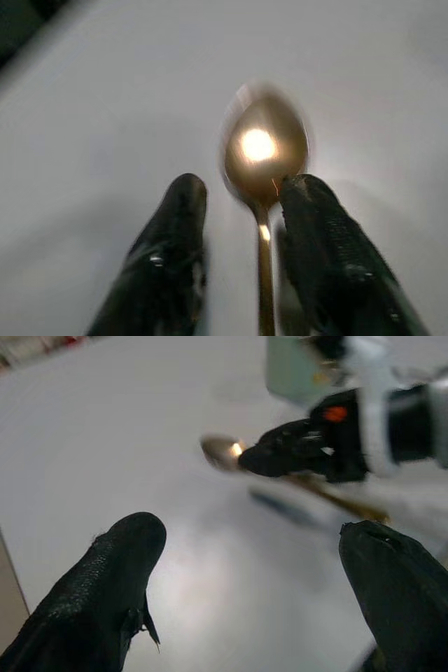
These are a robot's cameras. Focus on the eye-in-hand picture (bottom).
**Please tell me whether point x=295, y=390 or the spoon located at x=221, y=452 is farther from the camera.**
point x=295, y=390

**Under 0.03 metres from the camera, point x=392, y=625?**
no

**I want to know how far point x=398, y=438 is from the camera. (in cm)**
15.8 centimetres

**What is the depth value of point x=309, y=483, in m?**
0.239 metres

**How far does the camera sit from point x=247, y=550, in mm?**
224 millimetres

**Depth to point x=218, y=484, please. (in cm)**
26.6 centimetres

